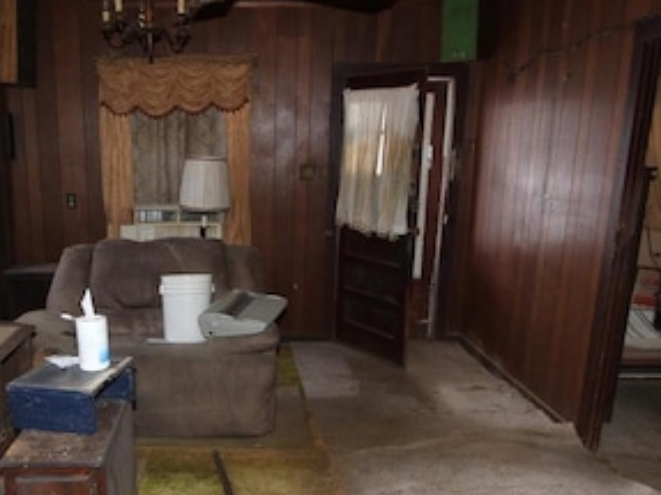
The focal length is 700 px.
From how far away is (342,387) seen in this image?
4824mm

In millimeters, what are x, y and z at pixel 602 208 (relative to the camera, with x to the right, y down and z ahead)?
(1399, -181, 4047)

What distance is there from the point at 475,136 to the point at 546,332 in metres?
2.02

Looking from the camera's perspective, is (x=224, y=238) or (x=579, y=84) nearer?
(x=579, y=84)

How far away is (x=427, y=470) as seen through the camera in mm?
3588

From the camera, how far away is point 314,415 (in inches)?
167

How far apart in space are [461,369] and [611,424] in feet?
4.00

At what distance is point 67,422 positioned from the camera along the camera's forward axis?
2.18 m

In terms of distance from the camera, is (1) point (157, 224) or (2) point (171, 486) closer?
(2) point (171, 486)

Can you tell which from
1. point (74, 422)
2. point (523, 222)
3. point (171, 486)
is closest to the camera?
point (74, 422)

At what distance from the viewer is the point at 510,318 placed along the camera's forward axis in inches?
205

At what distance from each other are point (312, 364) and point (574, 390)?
1.88 metres

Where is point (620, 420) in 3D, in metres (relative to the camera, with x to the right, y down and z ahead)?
(1.73, 1.07, 4.51)

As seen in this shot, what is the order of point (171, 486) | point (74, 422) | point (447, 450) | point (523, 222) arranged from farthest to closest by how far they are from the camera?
point (523, 222) > point (447, 450) > point (171, 486) > point (74, 422)

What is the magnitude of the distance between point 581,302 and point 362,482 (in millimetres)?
1679

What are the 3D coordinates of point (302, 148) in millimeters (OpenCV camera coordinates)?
(-264, -804, 5970)

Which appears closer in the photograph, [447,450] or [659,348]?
[447,450]

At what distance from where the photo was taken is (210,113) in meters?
5.85

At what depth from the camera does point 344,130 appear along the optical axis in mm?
5888

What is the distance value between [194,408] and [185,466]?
1.27ft

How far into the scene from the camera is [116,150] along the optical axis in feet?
18.6

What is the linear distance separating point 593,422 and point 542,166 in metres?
1.69

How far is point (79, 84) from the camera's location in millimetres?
5639
